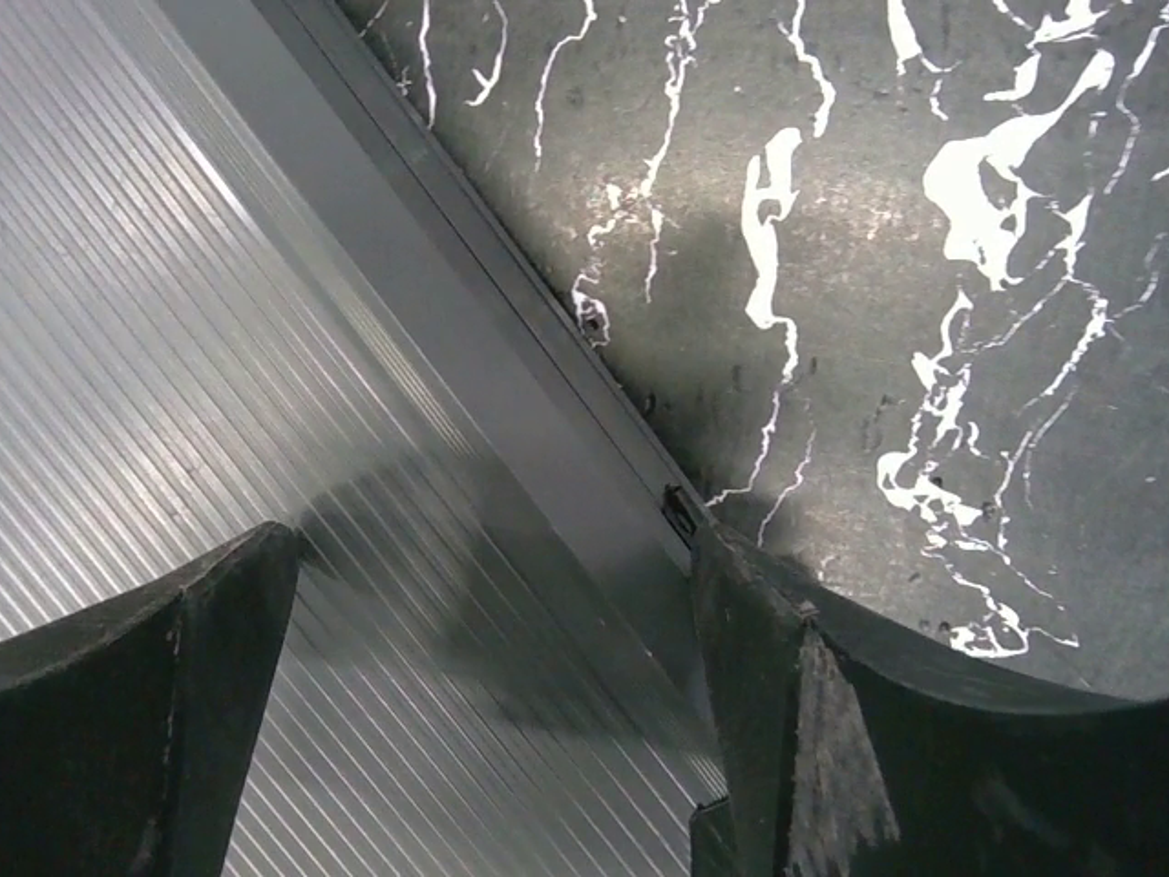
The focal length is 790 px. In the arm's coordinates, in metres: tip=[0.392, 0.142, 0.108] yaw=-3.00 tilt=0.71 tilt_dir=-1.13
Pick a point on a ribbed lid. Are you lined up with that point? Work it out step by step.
Ribbed lid: pixel (30, 366)
Spot straight below the gripper: (487, 540)
Offset right in the image ~ -0.092 m
Offset up in the image ~ 0.031 m
Image right, in the arm's axes = (cos(yaw), sin(yaw)) = (cos(-3.00), sin(-3.00)) = (-0.990, -0.141)
Image up, in the arm's axes = (-sin(yaw), cos(yaw)) = (0.141, -0.990)
Move = offset right * image right + offset up * image up = -0.092 * (-0.990, -0.141) + 0.031 * (0.141, -0.990) = (0.095, -0.018) m
Target = tip + move = (0.392, 0.142) + (0.095, -0.018) = (0.487, 0.124) m
Distance to move = sqrt(0.095**2 + (-0.018)**2) = 0.097 m
Lined up (within 0.02 m)? 0.097 >= 0.02, so no
